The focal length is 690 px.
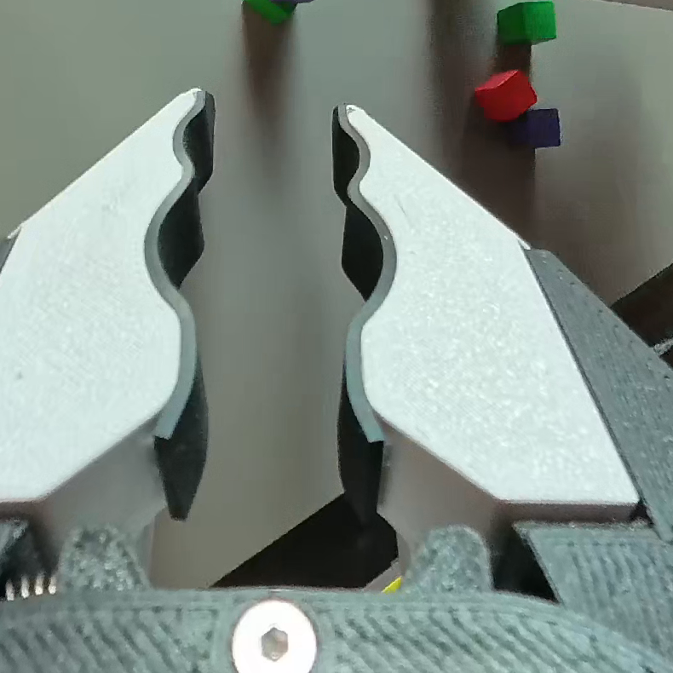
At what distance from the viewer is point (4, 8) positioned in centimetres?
12.8

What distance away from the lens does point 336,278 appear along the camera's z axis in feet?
0.567

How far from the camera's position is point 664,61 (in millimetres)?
201

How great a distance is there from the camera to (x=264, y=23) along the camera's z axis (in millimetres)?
151

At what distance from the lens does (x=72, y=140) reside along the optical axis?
140mm

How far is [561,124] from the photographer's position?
0.191m

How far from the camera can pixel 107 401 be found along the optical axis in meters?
0.075

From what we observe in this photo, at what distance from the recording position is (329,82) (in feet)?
0.527

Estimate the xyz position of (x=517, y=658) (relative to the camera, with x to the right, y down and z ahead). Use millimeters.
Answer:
(13, 22, 57)

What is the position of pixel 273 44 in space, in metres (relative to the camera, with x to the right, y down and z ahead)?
(-0.015, -0.071, 0.153)

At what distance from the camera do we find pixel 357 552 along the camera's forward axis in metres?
0.191
